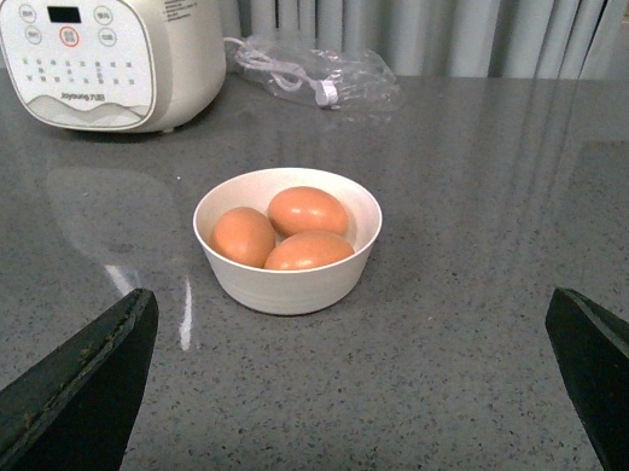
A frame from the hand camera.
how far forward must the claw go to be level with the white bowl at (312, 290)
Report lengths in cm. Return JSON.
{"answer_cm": 13.0}
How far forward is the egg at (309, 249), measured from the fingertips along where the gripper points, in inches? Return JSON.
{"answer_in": 5.8}
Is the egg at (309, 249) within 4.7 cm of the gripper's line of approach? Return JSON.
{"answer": false}
